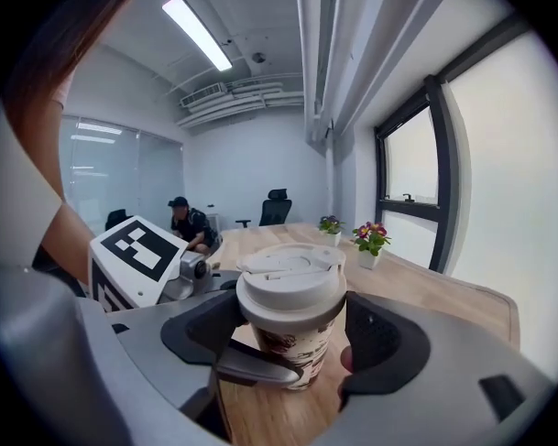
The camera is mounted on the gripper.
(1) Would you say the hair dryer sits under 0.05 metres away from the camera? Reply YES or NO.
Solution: not in view
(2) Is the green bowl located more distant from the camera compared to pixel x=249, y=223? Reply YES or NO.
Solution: not in the image
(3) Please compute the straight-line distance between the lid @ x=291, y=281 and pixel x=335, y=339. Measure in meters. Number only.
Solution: 0.20
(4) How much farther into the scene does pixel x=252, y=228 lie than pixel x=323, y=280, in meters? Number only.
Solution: 1.05
